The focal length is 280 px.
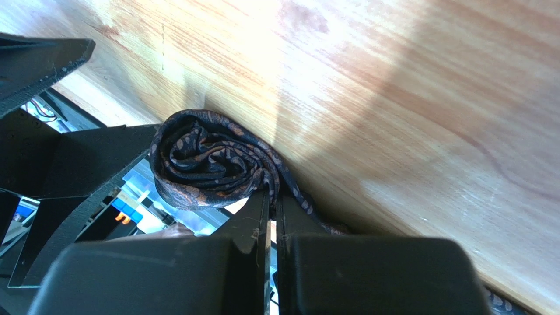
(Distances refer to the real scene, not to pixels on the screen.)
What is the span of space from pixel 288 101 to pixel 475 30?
5.4cm

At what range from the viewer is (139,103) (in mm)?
189

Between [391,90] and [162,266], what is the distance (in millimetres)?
60

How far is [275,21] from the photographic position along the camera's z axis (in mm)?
70

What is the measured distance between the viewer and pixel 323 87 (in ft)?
0.256

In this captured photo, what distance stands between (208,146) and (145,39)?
5.1 centimetres

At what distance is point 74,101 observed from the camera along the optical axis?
334mm

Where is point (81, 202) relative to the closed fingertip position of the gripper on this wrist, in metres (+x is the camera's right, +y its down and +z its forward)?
(-0.123, 0.012, 0.028)

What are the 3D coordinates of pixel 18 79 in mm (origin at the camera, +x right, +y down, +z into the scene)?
(-108, -32, 117)

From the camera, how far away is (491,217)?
0.079 metres

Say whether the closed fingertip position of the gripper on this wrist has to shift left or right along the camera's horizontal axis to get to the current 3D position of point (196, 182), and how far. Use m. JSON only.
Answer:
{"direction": "left", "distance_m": 0.036}

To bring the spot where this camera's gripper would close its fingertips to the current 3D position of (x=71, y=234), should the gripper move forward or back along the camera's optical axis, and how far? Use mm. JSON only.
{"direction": "forward", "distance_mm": 32}

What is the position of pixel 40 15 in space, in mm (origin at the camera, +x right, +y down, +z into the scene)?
(-140, -84, 166)

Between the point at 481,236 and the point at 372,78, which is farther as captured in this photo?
the point at 481,236

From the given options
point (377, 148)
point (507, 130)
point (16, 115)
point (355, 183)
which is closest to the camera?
point (507, 130)

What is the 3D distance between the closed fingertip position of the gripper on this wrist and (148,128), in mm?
106

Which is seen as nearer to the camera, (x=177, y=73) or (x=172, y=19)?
(x=172, y=19)

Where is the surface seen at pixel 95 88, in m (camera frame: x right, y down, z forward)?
(-0.147, -0.055, 0.226)

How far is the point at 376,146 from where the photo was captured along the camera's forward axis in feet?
0.277

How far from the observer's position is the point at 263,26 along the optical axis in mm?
73

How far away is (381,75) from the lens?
64 millimetres

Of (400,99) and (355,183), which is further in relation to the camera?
(355,183)

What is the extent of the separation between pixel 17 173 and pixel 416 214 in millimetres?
221

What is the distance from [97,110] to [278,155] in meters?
0.250

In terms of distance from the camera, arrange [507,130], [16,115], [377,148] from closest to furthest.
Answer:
[507,130] → [377,148] → [16,115]

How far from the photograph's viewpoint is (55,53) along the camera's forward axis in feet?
0.404

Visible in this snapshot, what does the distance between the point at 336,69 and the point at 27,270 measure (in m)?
0.206
